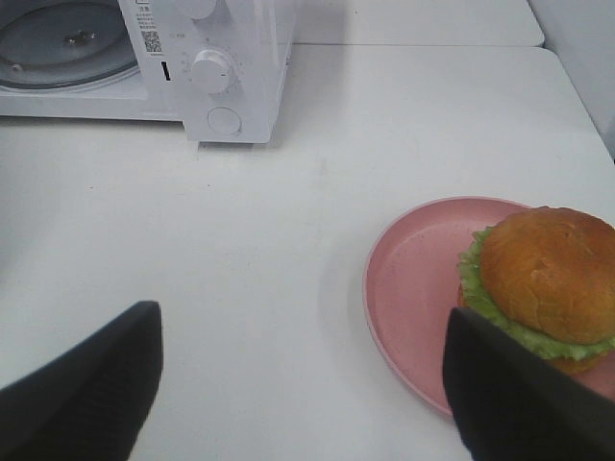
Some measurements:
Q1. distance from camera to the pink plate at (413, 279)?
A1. around 40 cm

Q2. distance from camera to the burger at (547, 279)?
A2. around 26 cm

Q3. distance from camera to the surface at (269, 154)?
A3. around 52 cm

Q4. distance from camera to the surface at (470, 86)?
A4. around 57 cm

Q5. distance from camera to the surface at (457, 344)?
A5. around 12 cm

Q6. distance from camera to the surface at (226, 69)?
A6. around 43 cm

